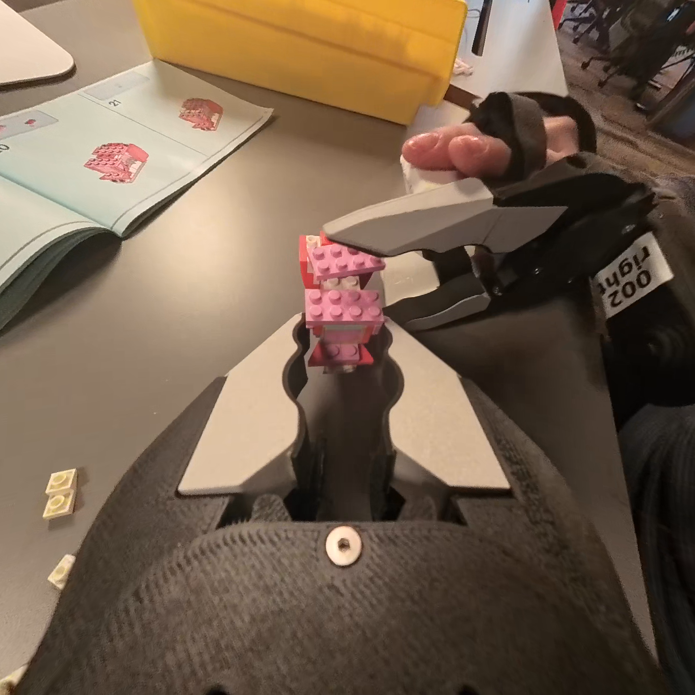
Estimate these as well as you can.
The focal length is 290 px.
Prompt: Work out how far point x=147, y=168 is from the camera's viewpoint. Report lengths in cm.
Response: 21.1 cm.

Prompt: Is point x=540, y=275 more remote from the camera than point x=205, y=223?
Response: no

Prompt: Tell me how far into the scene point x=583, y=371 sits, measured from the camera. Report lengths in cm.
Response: 22.2 cm.

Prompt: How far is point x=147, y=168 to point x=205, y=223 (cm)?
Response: Looks like 6.4 cm.

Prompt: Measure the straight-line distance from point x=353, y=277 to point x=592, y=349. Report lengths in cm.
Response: The distance is about 22.7 cm.

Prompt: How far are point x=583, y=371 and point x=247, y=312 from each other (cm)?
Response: Roughly 24.9 cm.

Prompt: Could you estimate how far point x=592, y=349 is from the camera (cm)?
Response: Approximately 23.6 cm.

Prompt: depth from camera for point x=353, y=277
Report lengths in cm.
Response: The camera is 12.6 cm from point x=353, y=277.

